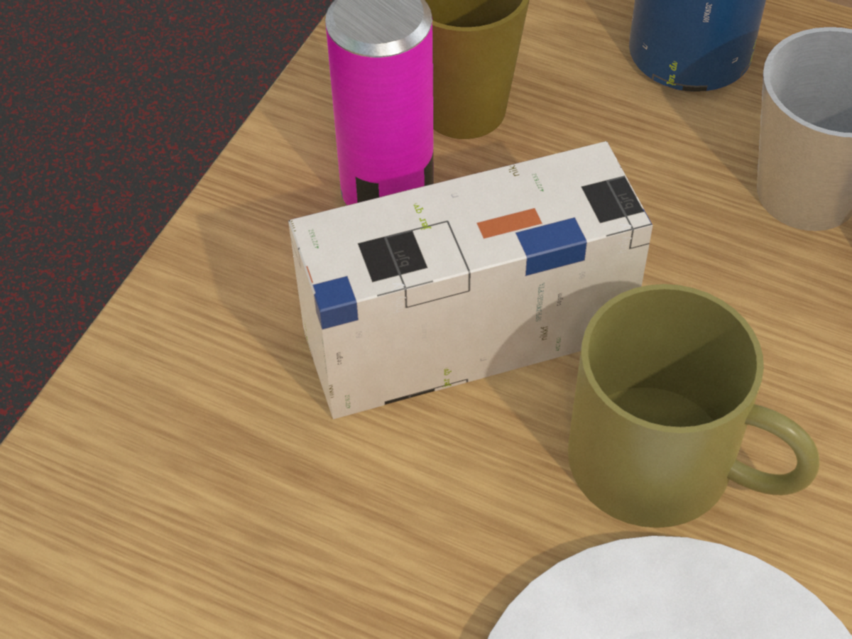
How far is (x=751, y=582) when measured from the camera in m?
0.635

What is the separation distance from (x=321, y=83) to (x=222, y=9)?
55.30 inches

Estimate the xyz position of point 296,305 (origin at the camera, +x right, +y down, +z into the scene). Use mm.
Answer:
(-70, -7, 753)

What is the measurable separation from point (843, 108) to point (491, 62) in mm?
198

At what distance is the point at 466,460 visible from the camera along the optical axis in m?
0.694

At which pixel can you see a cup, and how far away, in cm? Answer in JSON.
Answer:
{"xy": [801, 149], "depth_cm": 72.2}

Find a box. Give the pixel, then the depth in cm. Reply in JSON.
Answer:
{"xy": [465, 275], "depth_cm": 64.8}

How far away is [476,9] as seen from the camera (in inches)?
31.92

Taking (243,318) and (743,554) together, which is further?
(243,318)

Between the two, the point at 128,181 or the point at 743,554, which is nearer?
the point at 743,554

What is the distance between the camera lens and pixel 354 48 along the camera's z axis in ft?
2.233

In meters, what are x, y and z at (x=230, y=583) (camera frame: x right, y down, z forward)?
(-0.092, 0.124, 0.657)

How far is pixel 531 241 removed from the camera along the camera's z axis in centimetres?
65.7

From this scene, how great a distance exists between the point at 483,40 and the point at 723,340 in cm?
21.5

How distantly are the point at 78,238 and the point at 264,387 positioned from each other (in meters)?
1.268

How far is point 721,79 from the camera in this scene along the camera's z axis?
83.1cm

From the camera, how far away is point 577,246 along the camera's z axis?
0.657 meters

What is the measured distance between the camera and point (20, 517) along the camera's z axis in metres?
0.679
